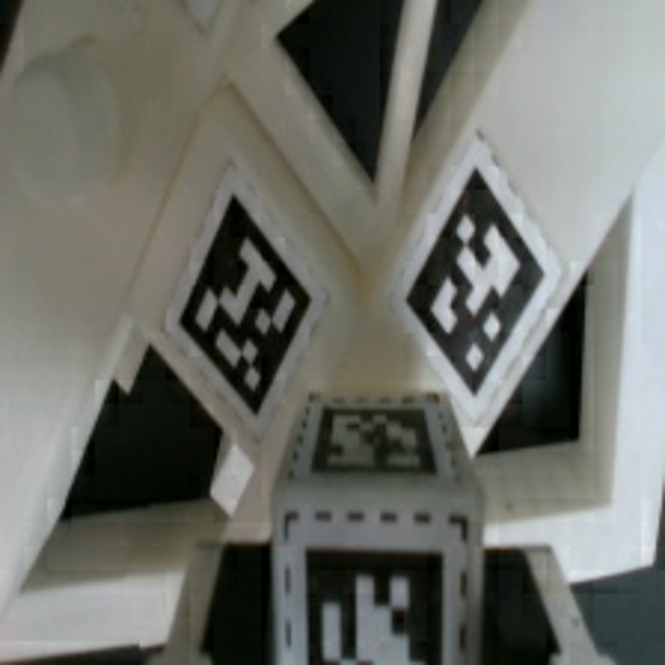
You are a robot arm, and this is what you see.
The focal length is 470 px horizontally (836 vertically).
Need the closer of the point at column 333, row 618 and the point at column 461, row 241 to the camera. Return JSON.
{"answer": "point at column 333, row 618"}
Which of the point at column 200, row 230 and the point at column 601, row 518 is at the greater distance from the camera? Return JSON.
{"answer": "point at column 601, row 518"}
Where along the depth axis is the post @ column 405, row 105, counting from the camera? I need it in m. Return JSON.
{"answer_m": 0.10}
i need the depth for the point at column 138, row 57
I need it in m. Return JSON.
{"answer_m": 0.09}
Tell me how far it is between the post @ column 405, row 105 and the point at column 601, row 518. I need it in m. Return JSON.
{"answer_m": 0.09}
